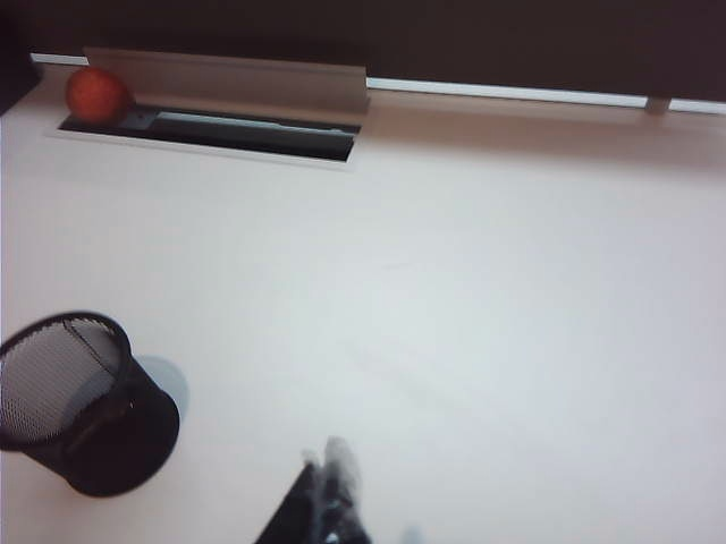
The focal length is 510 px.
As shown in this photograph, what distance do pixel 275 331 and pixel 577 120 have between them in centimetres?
41.2

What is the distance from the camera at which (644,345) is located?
15.61 inches

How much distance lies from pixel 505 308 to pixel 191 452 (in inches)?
10.42

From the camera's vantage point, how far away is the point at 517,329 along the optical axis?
16.30 inches

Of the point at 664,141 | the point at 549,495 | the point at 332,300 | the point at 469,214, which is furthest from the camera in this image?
the point at 664,141

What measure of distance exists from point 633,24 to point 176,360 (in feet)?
1.717

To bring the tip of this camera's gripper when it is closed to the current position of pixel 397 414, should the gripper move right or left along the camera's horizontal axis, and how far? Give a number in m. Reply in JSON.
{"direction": "right", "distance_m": 0.029}

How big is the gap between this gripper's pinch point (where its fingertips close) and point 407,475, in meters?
0.272

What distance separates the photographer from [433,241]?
48.1 cm

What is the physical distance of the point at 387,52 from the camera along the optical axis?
58.8 cm

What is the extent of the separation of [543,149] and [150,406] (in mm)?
453

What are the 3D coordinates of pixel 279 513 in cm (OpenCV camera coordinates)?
(-5.3, 14.3, 30.4)

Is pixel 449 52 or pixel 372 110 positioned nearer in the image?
pixel 449 52

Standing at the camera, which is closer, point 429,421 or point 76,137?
point 429,421

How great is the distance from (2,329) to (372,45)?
46.5 centimetres

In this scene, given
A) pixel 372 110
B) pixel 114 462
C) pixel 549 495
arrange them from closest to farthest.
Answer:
pixel 549 495, pixel 114 462, pixel 372 110

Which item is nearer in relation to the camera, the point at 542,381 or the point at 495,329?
the point at 542,381

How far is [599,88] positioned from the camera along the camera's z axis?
1.861 ft

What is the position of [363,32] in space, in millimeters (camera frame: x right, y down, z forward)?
(-7, -264, 575)

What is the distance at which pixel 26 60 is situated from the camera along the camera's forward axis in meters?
0.694

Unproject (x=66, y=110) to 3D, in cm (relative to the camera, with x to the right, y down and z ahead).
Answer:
(-39.7, -21.0, 67.8)

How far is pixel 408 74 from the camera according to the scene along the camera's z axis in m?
0.605

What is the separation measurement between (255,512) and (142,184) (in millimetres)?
385

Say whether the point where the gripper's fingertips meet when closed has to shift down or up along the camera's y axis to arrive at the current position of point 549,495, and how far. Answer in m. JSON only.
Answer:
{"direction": "down", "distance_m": 0.107}

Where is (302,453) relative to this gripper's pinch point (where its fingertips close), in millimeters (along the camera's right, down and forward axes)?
(-38, 91, 265)

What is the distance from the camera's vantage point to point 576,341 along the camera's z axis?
1.320 feet

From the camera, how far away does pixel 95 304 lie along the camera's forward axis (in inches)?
18.23
